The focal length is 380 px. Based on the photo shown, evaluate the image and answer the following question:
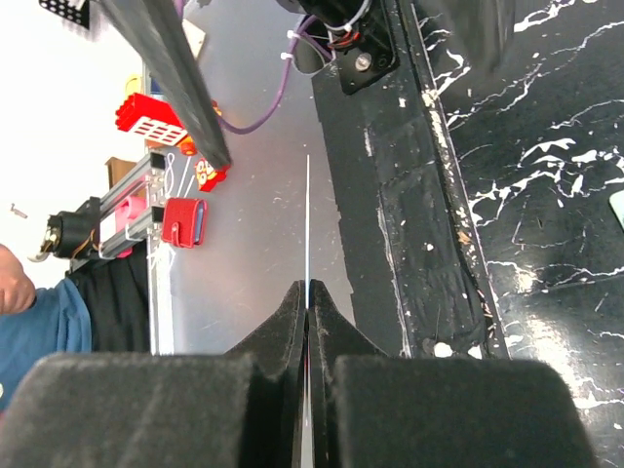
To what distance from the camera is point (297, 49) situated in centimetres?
49.5

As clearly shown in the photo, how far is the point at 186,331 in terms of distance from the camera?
611 mm

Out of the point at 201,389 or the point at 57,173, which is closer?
the point at 201,389

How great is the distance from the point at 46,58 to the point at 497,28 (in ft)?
8.927

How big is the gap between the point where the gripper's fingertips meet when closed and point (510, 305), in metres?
0.216

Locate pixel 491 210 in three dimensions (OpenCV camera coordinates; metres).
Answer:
(0.147, -0.023, 0.312)

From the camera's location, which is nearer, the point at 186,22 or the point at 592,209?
the point at 592,209

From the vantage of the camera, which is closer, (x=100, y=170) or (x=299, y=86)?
(x=299, y=86)

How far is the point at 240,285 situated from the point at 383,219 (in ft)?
0.786

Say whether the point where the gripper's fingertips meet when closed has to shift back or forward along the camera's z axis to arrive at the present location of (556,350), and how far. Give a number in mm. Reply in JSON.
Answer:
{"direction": "forward", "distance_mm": 122}

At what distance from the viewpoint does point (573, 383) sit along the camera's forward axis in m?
0.263

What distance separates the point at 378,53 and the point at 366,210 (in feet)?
0.543

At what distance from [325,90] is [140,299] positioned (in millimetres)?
644

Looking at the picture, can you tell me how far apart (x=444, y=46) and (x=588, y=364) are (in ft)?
0.951

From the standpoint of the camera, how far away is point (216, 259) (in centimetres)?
57.3

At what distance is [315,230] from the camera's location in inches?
17.40

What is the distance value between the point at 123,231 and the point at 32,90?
1876 mm

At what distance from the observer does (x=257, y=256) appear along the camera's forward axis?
509 millimetres

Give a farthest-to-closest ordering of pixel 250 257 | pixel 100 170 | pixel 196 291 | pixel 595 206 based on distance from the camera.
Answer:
pixel 100 170, pixel 196 291, pixel 250 257, pixel 595 206

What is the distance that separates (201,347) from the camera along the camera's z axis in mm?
578

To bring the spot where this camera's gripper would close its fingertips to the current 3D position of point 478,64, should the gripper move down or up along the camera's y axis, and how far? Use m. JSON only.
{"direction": "up", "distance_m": 0.067}

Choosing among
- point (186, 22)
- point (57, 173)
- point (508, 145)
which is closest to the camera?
point (508, 145)

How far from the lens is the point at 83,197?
7.063 feet

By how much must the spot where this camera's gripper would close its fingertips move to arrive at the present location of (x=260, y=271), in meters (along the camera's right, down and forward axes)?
(-0.066, 0.024, 0.352)

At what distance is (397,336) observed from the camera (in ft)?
1.173

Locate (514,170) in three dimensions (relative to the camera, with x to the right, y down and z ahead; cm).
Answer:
(16.1, -5.4, 30.2)

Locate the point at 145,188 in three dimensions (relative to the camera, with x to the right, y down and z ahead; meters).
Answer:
(-0.336, -0.099, 0.768)
